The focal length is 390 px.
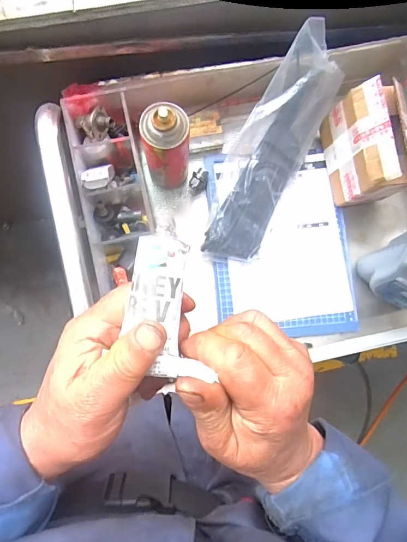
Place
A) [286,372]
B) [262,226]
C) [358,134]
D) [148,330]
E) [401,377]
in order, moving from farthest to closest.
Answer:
[401,377]
[262,226]
[358,134]
[286,372]
[148,330]

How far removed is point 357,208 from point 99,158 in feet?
1.400

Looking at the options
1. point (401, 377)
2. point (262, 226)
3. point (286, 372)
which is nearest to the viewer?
point (286, 372)

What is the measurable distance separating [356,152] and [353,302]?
0.774 ft

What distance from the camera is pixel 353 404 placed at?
4.059 ft

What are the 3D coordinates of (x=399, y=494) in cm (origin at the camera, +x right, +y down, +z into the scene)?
(70.5, 80.3, 141.4)

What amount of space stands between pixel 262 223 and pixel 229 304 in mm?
140

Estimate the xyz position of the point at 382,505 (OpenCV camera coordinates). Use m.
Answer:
(0.118, 0.155, 0.259)

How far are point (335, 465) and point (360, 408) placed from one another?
109.5 centimetres

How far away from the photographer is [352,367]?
124.7cm

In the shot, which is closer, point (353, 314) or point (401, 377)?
point (353, 314)

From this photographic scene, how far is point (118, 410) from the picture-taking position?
0.227 m

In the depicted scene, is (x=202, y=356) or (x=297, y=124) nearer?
(x=202, y=356)

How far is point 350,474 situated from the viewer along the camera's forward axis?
0.847ft

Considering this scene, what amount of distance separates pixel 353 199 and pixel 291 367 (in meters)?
0.438

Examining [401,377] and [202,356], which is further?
[401,377]

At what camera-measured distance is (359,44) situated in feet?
1.934

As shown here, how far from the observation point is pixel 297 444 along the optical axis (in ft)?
0.820

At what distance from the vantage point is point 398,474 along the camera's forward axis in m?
1.405

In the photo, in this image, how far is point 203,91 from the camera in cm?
59.7

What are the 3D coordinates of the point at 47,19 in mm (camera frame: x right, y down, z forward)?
(-203, -327, 511)

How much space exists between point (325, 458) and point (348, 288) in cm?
42.5

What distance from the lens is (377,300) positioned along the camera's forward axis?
0.627 m
